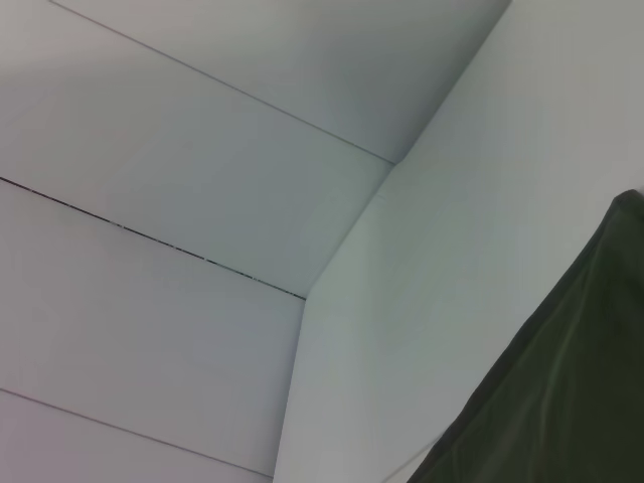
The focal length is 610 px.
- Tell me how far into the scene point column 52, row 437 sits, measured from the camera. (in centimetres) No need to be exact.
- 95 cm
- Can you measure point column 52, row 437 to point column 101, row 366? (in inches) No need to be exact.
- 5 in
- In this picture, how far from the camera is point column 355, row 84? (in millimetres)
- 972 mm
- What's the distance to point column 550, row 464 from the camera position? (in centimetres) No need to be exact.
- 40 cm
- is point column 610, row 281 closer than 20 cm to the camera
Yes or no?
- no
